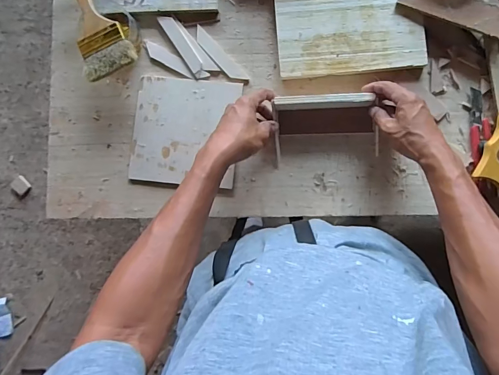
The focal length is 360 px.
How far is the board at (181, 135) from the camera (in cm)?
59.8
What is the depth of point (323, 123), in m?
0.545
